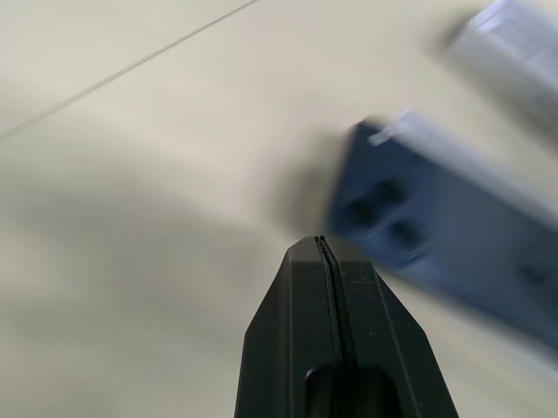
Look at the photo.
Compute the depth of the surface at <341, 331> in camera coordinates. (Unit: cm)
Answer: It's about 6.2 cm away.
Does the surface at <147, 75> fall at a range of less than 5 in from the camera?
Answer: no
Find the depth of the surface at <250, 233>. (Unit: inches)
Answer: The depth is 6.1 in.
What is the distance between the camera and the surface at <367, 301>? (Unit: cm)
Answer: The surface at <367, 301> sits about 6.6 cm away.
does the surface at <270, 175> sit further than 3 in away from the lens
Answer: yes
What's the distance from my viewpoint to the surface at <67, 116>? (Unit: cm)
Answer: Its depth is about 16.0 cm.
